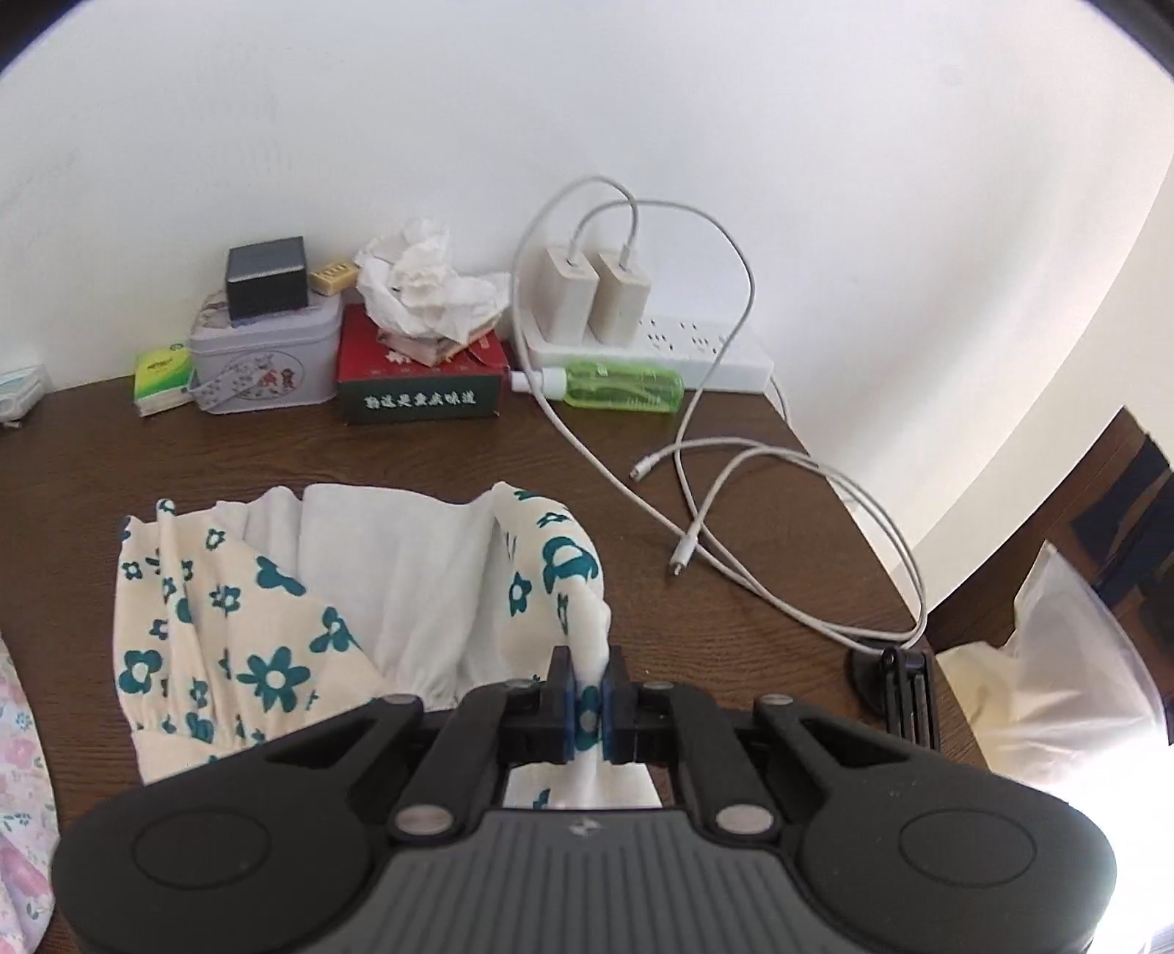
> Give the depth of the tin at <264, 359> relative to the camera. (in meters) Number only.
0.29
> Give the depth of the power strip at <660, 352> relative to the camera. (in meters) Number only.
0.40
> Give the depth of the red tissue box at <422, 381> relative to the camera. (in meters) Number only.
0.32
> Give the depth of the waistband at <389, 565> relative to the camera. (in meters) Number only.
0.25
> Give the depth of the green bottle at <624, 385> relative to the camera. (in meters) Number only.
0.38
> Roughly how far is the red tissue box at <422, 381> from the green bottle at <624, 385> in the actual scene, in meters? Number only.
0.14
